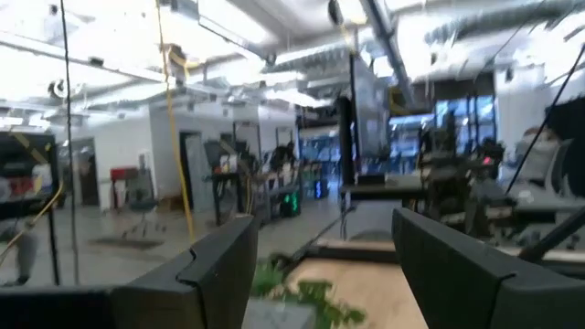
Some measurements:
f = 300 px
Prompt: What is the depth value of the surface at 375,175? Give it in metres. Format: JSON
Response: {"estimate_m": 1.28}

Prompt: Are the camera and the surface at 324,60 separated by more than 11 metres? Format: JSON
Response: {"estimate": false}

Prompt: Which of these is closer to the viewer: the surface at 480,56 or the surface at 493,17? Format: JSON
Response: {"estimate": "surface at 493,17"}

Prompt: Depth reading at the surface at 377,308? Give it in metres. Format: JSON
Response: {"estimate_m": 0.55}

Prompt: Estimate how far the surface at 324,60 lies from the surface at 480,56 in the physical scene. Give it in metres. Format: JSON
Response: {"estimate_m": 2.38}

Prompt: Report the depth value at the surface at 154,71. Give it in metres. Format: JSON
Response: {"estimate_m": 4.45}

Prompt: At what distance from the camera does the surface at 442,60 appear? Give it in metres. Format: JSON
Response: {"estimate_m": 4.52}

